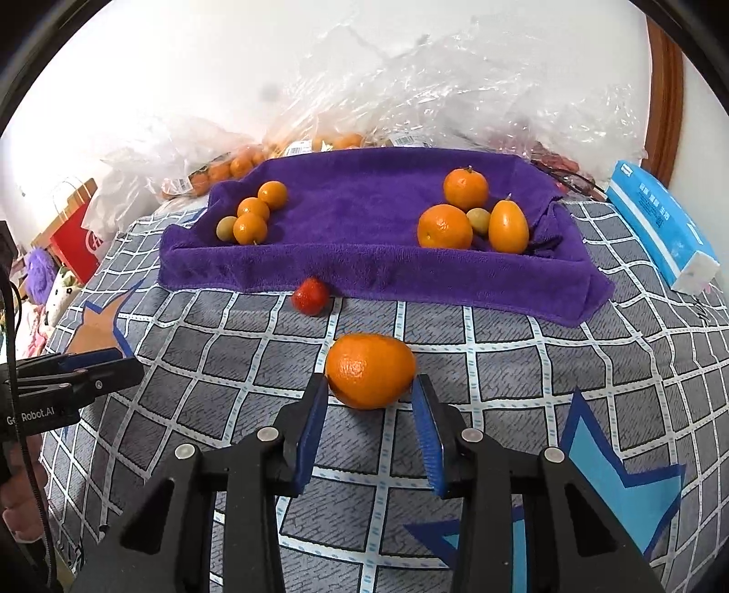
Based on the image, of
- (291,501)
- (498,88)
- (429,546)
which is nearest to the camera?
(429,546)

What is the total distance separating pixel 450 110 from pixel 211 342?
342 millimetres

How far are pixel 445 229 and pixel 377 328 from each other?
3.06 inches

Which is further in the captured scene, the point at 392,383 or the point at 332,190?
the point at 332,190

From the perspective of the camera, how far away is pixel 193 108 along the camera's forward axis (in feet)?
1.24

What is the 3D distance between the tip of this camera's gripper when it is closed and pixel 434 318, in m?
0.06

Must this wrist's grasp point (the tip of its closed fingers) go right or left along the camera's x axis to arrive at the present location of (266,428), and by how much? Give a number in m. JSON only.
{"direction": "left", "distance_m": 0.033}

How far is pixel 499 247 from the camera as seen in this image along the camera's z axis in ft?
0.61

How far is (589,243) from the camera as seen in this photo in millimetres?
199

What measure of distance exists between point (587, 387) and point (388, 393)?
0.371 feet

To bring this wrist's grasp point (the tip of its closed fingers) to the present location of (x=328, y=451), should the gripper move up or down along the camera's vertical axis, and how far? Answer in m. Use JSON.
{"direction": "down", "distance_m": 0.031}

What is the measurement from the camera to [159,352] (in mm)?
169

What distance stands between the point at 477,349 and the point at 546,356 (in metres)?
0.04

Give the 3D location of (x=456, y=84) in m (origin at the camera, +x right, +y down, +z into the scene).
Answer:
(0.101, -0.262, 0.237)

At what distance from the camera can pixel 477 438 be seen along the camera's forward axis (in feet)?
0.24

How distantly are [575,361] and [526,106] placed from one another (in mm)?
392

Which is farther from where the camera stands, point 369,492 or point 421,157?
point 421,157

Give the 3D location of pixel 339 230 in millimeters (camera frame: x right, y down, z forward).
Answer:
(-26, -69, 237)

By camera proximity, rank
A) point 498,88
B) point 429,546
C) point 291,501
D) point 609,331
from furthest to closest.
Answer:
point 498,88 → point 609,331 → point 291,501 → point 429,546

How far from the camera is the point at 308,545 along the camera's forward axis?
0.281 ft

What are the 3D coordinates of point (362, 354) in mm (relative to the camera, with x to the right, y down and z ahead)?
(-3, 18, 117)

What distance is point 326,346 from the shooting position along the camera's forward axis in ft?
0.54

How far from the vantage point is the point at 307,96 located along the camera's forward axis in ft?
1.04

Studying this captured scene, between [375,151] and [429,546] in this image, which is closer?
[429,546]

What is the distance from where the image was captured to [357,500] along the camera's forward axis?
0.10 metres

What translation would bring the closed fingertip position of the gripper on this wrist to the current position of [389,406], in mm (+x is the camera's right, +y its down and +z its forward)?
(9, 11, 5)

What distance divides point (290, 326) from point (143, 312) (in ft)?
0.52
